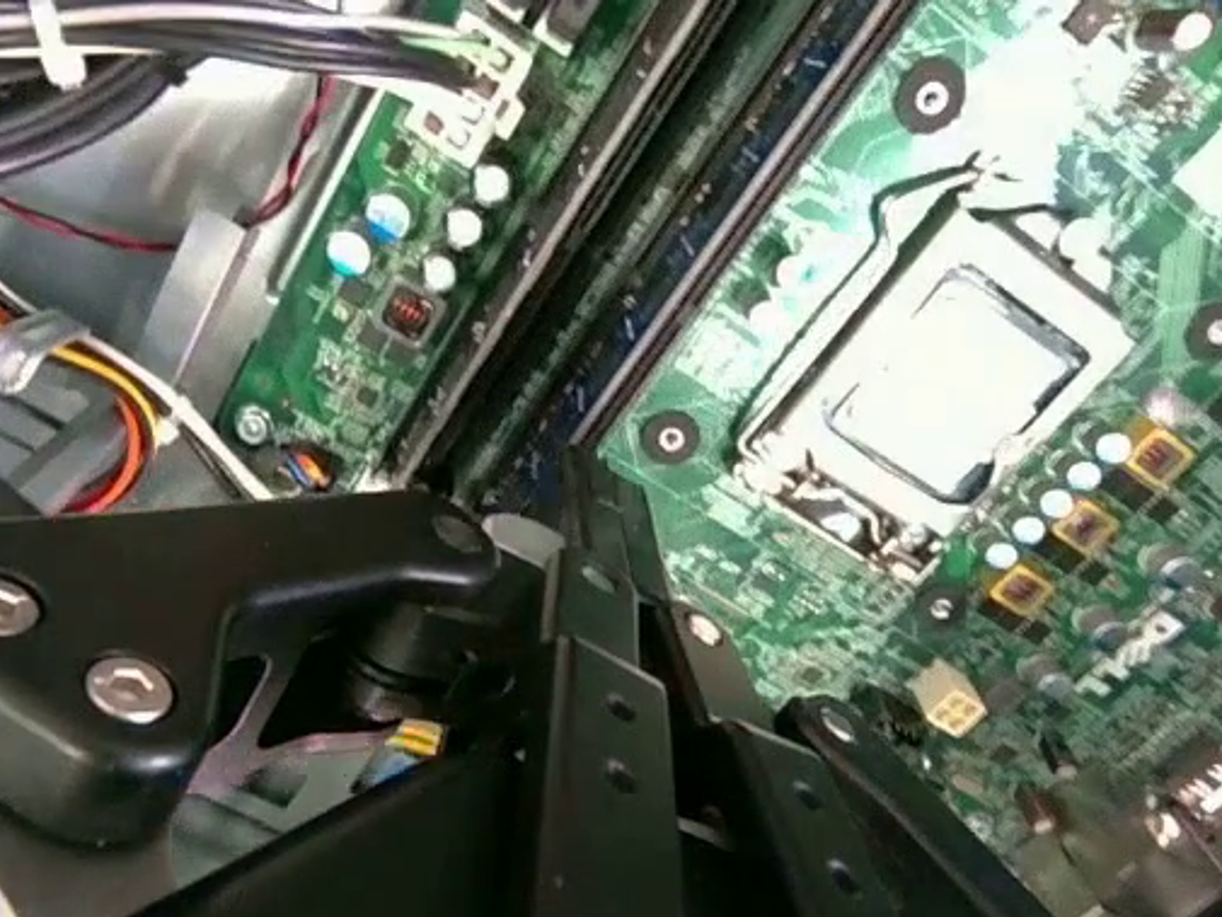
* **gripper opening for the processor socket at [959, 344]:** 7 centimeters
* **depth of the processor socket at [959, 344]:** 18 centimeters
